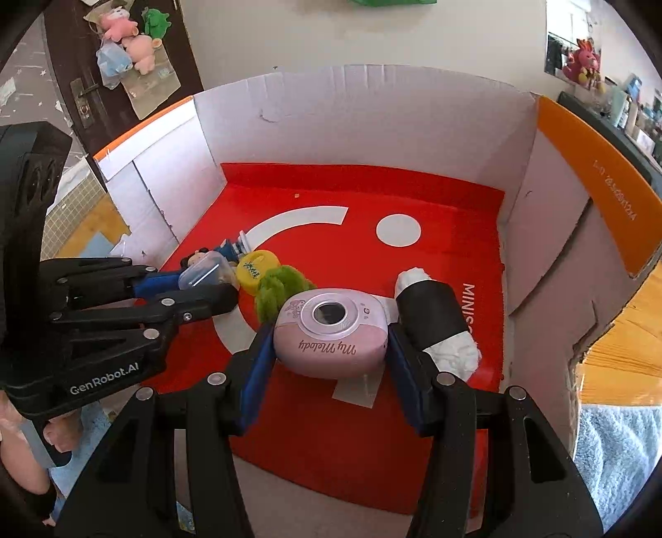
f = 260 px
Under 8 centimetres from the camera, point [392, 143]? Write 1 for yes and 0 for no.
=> 0
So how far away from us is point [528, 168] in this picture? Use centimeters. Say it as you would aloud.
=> Twelve centimetres.
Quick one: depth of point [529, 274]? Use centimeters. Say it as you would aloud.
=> Eleven centimetres.
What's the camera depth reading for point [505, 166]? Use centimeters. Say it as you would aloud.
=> Thirteen centimetres.
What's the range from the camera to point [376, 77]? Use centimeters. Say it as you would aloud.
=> Thirteen centimetres.
